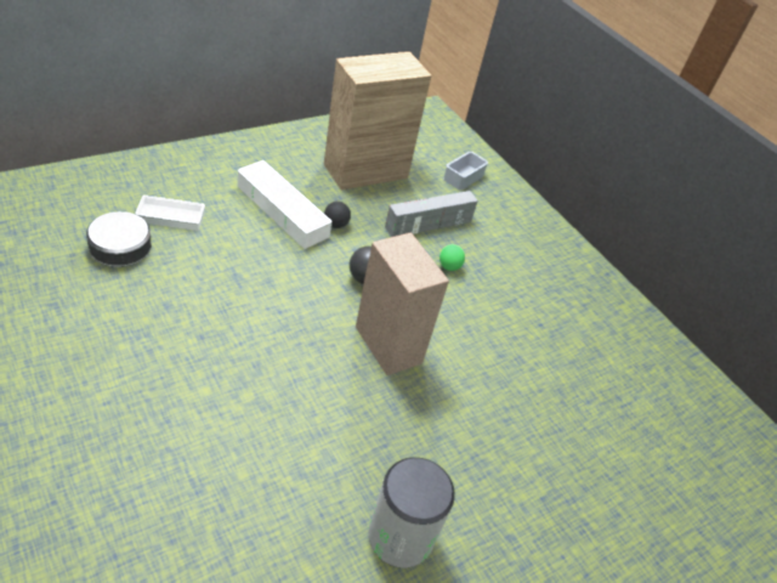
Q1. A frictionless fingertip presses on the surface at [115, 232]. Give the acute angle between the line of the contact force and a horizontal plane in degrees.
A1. 90

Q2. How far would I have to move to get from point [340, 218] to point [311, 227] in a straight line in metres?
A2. 0.055

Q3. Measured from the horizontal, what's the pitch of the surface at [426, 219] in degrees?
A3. 90

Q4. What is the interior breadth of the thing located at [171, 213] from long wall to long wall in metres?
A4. 0.040

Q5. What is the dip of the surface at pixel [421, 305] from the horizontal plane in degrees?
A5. 90

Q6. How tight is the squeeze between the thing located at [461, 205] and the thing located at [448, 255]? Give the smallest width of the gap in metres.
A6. 0.065

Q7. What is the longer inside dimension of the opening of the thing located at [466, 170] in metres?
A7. 0.070

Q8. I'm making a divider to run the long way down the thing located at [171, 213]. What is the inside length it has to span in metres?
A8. 0.088

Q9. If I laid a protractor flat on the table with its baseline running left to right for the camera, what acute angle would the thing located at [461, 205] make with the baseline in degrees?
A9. 26

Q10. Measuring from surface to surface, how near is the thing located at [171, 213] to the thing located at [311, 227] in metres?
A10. 0.079

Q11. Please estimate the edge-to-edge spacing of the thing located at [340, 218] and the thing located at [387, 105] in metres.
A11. 0.069

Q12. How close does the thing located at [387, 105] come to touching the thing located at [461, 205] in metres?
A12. 0.106

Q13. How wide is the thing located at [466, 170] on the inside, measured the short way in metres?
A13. 0.038

